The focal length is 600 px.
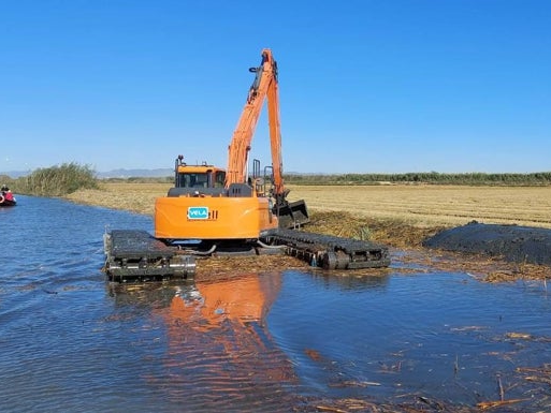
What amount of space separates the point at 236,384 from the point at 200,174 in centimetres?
1140

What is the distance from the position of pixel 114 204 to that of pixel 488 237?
37.7 metres

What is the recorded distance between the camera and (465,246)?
16.6m

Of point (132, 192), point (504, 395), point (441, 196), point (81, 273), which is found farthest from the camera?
point (132, 192)

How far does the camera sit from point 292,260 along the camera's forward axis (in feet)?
50.7

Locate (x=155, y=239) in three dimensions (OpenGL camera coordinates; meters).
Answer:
(-2.90, -0.80, -14.58)

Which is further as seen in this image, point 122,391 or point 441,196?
point 441,196

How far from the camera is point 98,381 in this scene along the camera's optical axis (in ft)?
19.9

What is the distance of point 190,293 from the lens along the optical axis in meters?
10.8

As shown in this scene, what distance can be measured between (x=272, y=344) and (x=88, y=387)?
7.44 feet

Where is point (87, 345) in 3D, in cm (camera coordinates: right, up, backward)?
(-228, -170, -737)

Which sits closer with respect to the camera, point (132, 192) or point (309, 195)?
point (309, 195)

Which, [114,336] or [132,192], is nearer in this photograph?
[114,336]

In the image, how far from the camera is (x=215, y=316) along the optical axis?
8830mm

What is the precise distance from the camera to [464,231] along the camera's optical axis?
1769 centimetres

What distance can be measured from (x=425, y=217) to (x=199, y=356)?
65.3 ft

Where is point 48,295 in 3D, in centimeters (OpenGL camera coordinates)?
(-403, -159, -1084)

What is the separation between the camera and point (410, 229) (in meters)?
20.7

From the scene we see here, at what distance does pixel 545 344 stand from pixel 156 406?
481cm

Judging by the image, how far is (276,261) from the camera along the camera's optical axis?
15.2 m

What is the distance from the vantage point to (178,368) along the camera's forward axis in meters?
6.40

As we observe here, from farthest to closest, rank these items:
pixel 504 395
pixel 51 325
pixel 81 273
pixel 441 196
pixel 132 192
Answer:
pixel 132 192, pixel 441 196, pixel 81 273, pixel 51 325, pixel 504 395

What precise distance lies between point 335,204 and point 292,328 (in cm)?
3051
